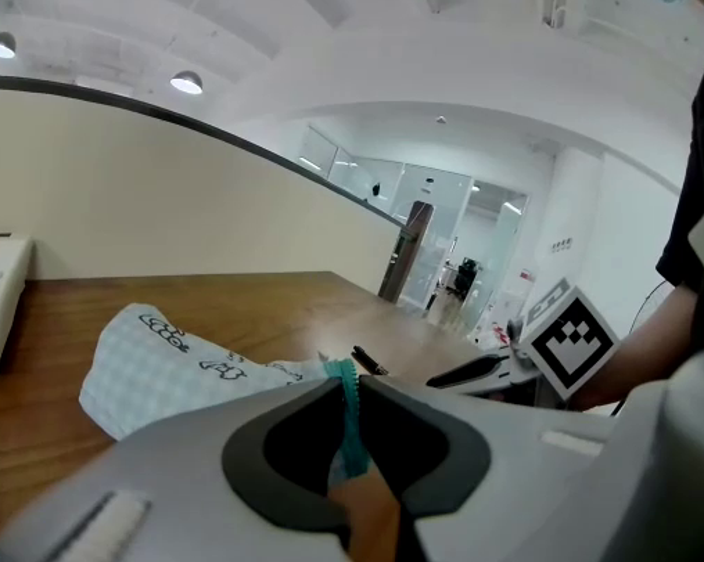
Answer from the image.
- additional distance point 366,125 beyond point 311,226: 3.16 meters.
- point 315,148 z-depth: 3.66 meters.
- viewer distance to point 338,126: 3.68 meters.
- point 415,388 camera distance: 0.09 meters.
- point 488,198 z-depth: 3.36 meters.
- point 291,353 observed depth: 0.26 meters.
